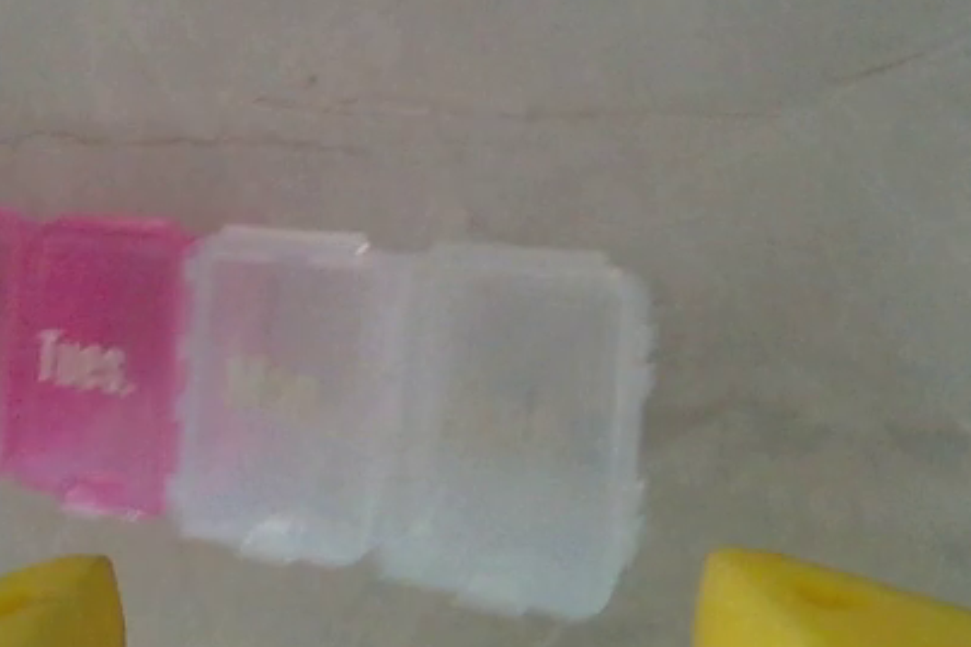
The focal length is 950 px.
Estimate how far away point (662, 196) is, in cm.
12.4
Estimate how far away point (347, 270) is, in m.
0.124
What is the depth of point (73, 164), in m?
0.162
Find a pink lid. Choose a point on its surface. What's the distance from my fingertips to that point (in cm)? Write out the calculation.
Where the fingertips would meet: pixel (400, 605), depth: about 9.3 cm
Pink lid: pixel (99, 306), depth: about 13.0 cm
Forward = object depth - fingertip depth = 13.0 - 9.3 = 3.7 cm
Right of the fingertips: about -4.1 cm
Down from the fingertips: about -2.7 cm
Straight-line distance = sqrt(forward^2 + right^2 + down^2) = sqrt(3.7^2 + (-4.1)^2 + (-2.7)^2) = 6.1 cm
